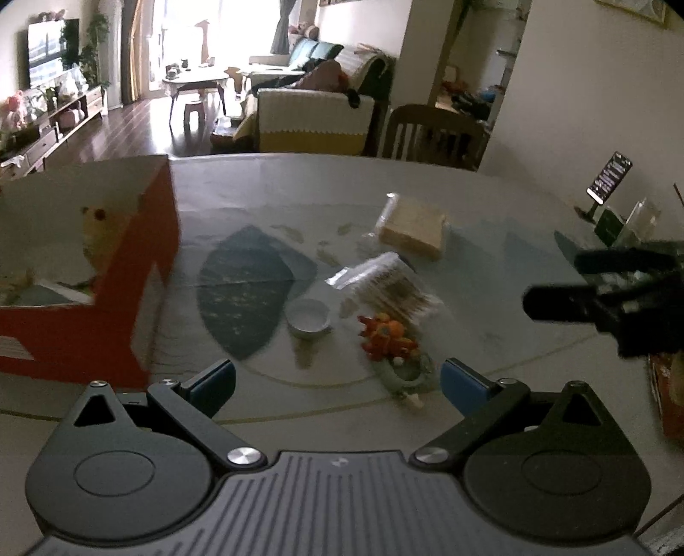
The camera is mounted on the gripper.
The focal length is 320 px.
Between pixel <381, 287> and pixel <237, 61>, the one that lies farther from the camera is pixel <237, 61>.
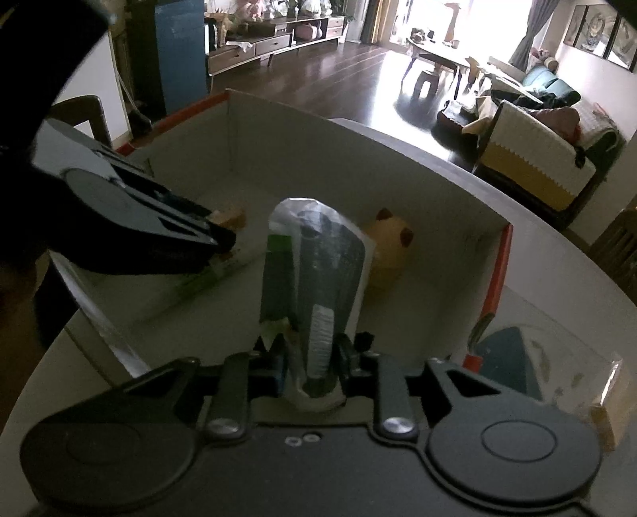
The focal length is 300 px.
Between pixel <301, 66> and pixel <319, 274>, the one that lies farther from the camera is pixel <301, 66>.
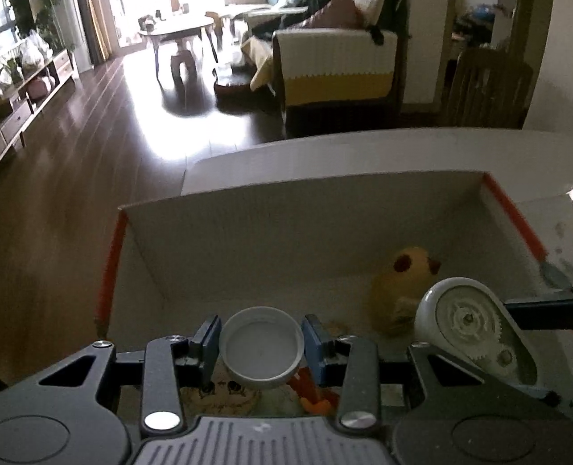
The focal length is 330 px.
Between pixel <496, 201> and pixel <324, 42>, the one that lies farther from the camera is pixel <324, 42>.
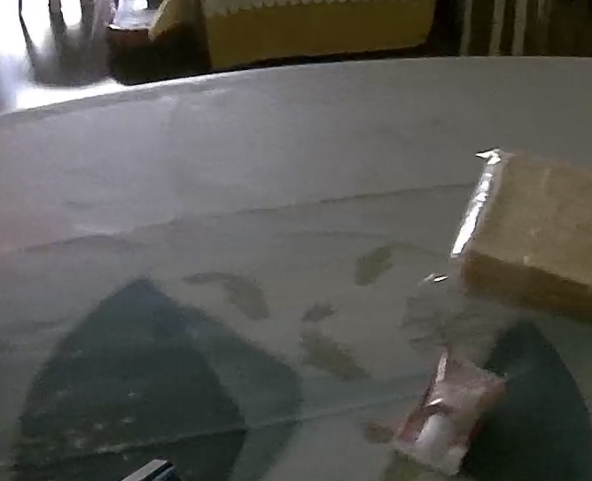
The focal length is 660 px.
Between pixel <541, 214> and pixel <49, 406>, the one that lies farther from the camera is pixel <541, 214>.
